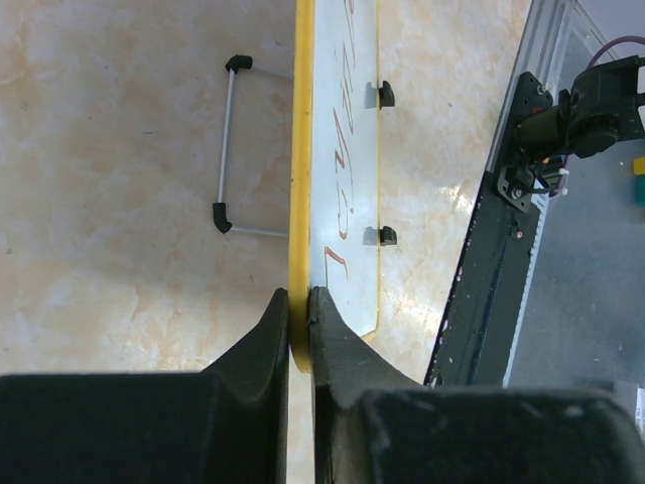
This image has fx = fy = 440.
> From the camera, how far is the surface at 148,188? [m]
0.331 m.
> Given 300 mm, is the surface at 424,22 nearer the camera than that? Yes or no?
No.
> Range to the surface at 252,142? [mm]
385 mm.
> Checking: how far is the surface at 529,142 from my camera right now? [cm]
57.5 cm.
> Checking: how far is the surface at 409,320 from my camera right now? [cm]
47.1 cm.
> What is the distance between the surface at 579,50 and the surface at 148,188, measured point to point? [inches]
28.7 in.
